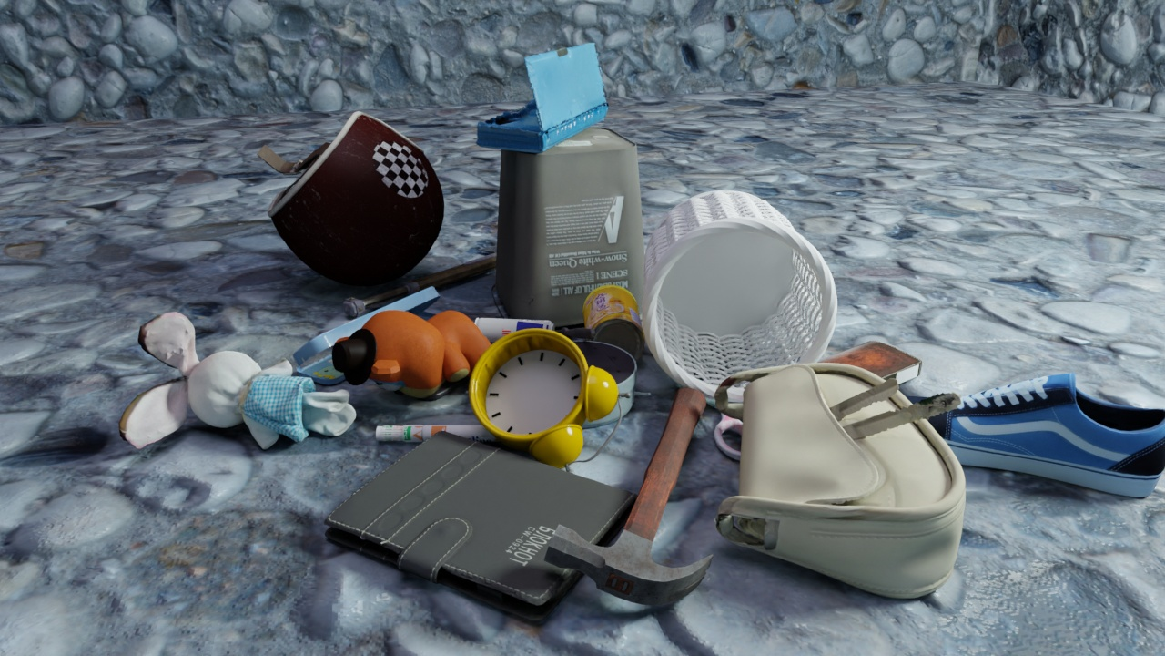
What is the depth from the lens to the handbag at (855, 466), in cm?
68.1
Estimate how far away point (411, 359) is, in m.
0.82
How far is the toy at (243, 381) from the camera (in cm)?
82.1
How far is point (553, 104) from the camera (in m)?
0.99
